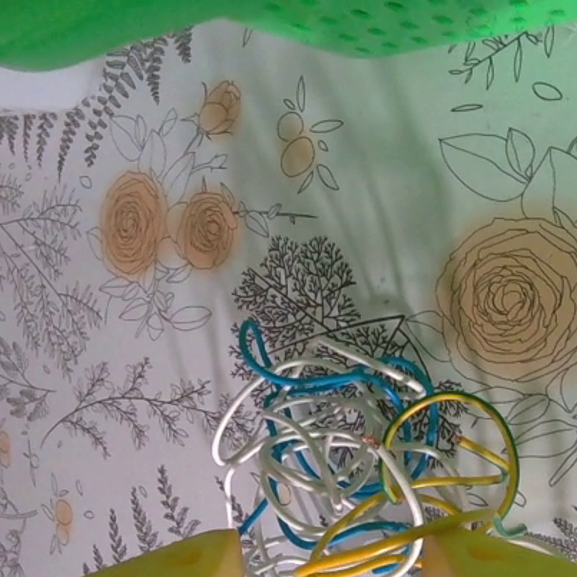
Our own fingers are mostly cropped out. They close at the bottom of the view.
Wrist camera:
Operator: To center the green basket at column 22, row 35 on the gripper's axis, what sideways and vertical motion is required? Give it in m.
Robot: 0.041 m left / 0.078 m up
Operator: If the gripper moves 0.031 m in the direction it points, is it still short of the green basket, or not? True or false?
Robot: false
